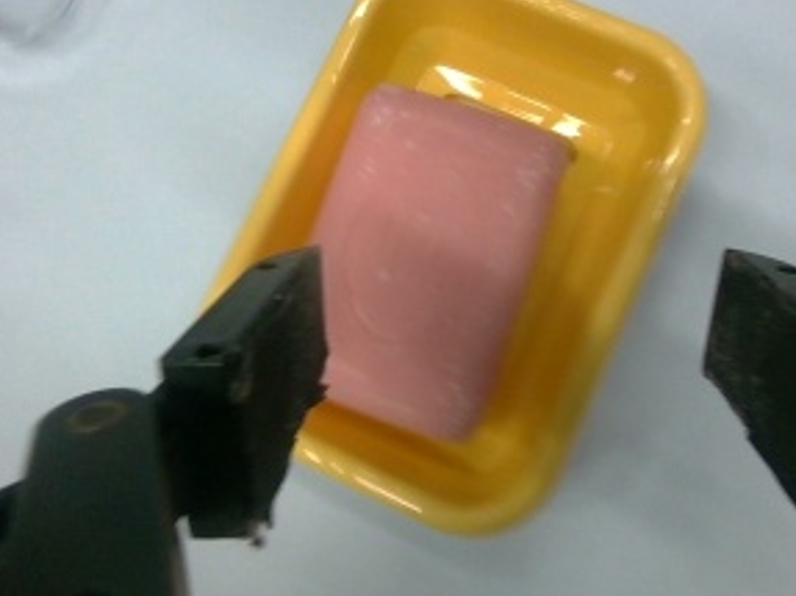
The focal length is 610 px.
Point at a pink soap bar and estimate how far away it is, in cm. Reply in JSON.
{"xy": [439, 200], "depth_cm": 13.9}
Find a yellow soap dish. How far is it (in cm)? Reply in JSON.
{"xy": [464, 34], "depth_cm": 16.7}
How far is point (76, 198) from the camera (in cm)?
19.0
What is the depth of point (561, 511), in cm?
17.0
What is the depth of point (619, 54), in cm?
15.1
